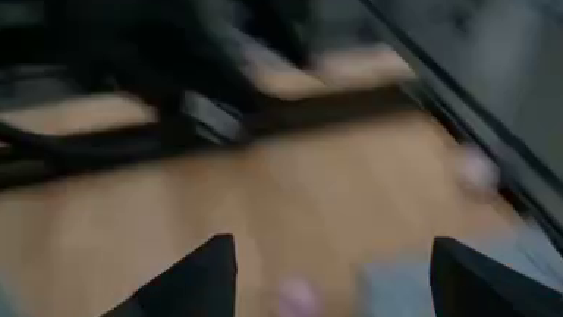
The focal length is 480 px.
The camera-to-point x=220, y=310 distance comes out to 9.0 centimeters.
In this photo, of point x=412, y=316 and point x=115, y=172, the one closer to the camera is point x=412, y=316.
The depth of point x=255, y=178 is 64.0 centimeters.
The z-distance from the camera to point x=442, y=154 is 66.7 centimeters.
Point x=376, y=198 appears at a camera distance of 59.9 centimeters.
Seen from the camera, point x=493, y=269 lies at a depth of 8.3 centimeters.
